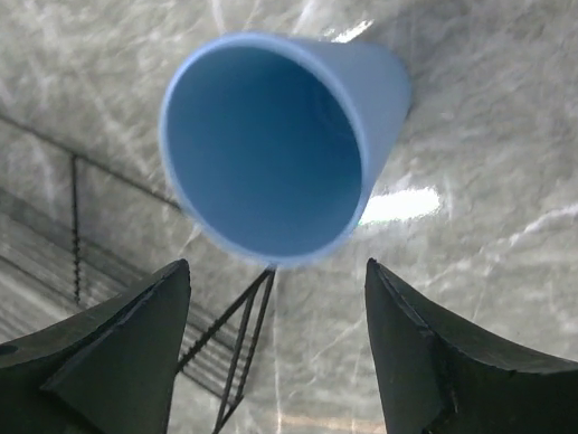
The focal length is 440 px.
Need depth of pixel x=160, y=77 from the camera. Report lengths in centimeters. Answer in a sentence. I'd say 32 cm.
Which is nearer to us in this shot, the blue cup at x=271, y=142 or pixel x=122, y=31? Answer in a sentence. That would be the blue cup at x=271, y=142.
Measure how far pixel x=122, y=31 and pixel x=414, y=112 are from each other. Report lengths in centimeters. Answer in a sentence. My estimate is 22 cm.
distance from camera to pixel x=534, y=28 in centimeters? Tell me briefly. Somewhere near 21 cm.
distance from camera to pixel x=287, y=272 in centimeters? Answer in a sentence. That's 35 cm.
